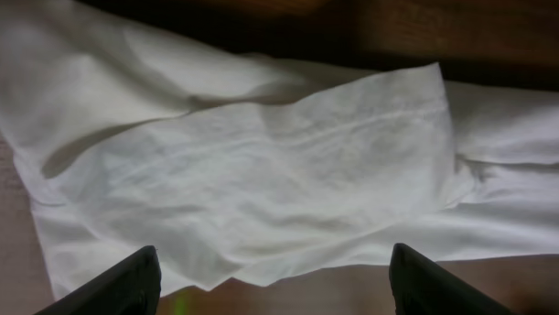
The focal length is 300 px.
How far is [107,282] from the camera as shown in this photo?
6.9 cm

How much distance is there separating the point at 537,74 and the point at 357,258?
0.17 metres

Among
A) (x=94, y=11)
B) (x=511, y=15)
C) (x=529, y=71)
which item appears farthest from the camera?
(x=529, y=71)

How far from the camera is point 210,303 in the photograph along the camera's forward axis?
251 millimetres

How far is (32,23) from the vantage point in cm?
11.7

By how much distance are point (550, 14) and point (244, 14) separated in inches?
5.99

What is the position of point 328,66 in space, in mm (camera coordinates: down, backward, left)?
(-44, -145, -24)

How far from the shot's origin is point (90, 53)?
0.12 meters

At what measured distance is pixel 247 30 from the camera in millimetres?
132

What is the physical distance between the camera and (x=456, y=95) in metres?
0.17

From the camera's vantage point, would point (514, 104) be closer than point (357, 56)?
No

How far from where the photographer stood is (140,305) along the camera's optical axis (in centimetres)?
8.2

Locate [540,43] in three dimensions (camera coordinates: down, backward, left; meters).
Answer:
(-0.060, -0.156, -0.138)

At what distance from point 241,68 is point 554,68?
175 mm

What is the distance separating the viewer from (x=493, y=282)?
30.4 centimetres

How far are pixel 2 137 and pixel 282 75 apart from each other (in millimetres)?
140

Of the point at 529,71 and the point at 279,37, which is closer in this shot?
the point at 279,37

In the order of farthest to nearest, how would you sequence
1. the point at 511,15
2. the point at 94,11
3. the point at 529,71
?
the point at 529,71
the point at 511,15
the point at 94,11

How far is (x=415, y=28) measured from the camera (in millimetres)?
142

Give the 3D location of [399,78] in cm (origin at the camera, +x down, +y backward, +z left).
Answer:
(-3.9, -14.7, -5.9)

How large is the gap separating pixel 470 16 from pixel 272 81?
10.1 cm

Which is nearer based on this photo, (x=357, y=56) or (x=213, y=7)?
(x=213, y=7)
